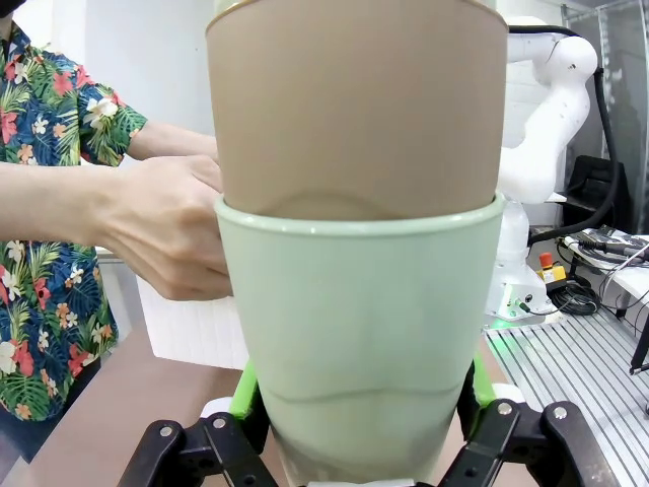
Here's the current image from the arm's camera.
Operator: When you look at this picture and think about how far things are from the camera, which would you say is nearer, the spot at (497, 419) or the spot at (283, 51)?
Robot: the spot at (283, 51)
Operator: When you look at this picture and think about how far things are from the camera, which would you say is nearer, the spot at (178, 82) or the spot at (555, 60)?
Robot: the spot at (555, 60)
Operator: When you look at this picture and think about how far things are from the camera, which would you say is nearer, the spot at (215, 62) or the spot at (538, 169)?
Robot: the spot at (215, 62)
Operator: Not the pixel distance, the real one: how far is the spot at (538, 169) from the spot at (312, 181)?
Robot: 75.0 cm
